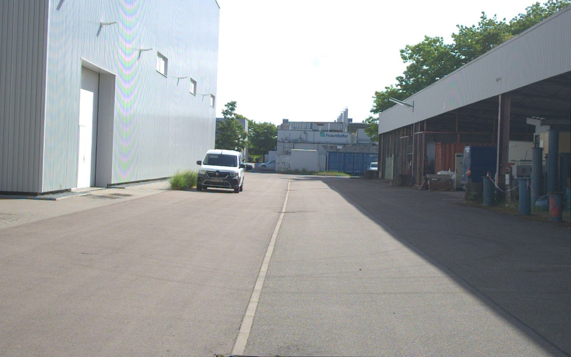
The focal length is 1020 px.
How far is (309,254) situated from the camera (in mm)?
16421

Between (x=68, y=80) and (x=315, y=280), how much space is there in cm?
1942

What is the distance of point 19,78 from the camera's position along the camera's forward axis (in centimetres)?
2890

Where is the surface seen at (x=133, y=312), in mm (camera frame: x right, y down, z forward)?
(-1426, 1295, 9666)

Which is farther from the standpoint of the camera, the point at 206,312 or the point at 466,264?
the point at 466,264

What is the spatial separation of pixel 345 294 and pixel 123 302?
2.67 metres

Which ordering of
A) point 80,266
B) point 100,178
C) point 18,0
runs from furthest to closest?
point 100,178
point 18,0
point 80,266

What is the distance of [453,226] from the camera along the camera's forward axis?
23.7 m

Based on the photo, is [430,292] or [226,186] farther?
[226,186]

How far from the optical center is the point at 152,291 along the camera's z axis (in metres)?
11.1

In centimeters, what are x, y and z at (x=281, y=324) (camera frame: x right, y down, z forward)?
(-2, 140, 958)

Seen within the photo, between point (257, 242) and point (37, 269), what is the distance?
6438mm

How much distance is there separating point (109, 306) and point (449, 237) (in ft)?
37.3

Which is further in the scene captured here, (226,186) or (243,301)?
(226,186)

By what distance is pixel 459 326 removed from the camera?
919 centimetres

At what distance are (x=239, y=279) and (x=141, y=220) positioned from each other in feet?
29.4

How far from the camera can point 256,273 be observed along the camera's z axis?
13.7 metres

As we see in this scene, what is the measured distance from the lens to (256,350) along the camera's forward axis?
822cm

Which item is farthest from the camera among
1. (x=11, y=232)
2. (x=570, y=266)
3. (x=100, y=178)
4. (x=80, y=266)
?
(x=100, y=178)

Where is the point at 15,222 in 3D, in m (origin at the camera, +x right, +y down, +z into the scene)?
(-4.92, 0.87, 18.69)

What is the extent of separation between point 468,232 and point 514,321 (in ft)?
40.4

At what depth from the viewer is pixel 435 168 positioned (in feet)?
201

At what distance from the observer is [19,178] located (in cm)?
2898
